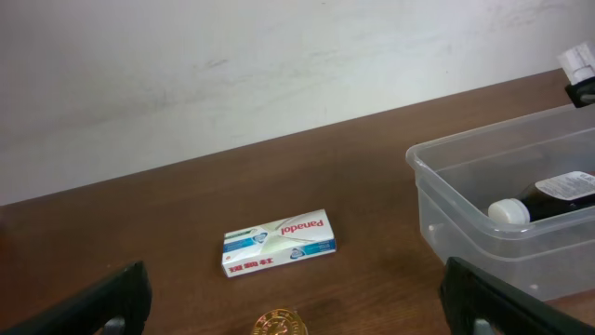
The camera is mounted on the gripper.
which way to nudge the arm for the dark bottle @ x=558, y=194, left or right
Right.

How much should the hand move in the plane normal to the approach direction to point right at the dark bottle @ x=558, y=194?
Right: 0.249 meters, then down: 0.076 meters.

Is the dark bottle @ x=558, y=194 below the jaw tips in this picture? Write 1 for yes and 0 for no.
0.

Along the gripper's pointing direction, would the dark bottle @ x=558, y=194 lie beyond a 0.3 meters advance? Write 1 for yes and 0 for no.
0

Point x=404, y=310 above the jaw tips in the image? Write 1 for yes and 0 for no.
0.

